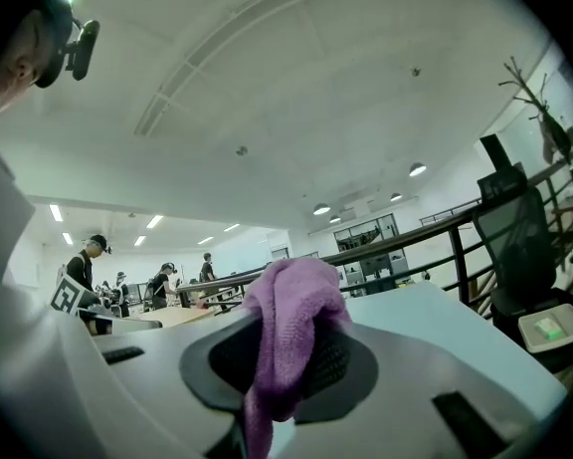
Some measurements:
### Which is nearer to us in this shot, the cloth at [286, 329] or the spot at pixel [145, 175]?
the cloth at [286, 329]

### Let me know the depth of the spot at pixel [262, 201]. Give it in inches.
about 159.6 in

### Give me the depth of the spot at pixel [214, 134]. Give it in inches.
about 93.9 in

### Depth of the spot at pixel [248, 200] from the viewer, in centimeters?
about 361.4 cm

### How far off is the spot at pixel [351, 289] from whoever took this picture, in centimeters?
about 89.1 cm

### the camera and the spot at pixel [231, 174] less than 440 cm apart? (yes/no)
yes

